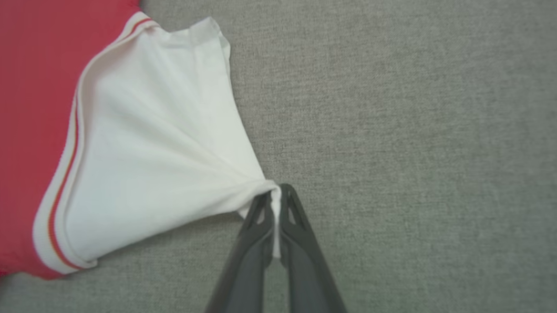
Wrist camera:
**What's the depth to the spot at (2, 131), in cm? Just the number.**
14.7

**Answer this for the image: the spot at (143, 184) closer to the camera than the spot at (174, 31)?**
Yes

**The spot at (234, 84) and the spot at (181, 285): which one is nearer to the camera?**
spot at (181, 285)

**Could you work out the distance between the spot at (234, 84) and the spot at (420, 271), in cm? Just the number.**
12.0

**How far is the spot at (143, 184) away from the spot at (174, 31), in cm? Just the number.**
10.0

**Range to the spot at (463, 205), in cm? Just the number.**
10.4

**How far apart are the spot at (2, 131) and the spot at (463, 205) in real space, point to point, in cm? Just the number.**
25.2

